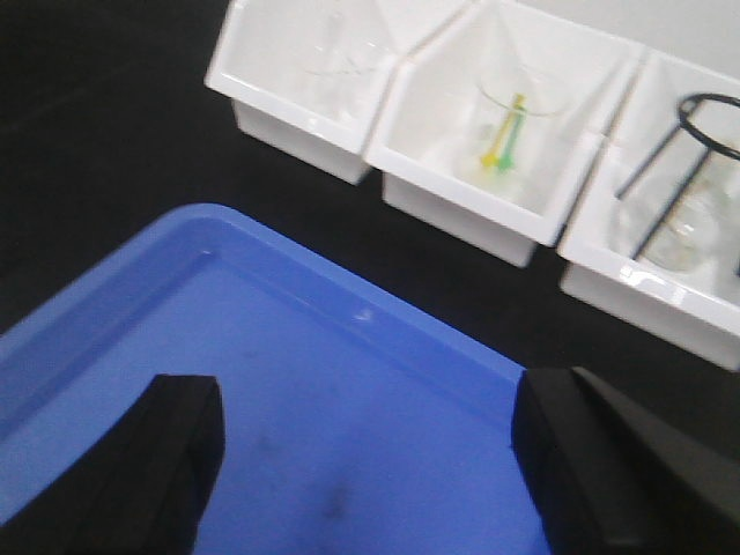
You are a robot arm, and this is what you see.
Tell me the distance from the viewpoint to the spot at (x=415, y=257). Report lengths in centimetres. It's roughly 47 cm from the lens.
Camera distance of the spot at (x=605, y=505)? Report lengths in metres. About 0.08 m.
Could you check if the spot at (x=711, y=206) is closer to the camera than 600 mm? Yes
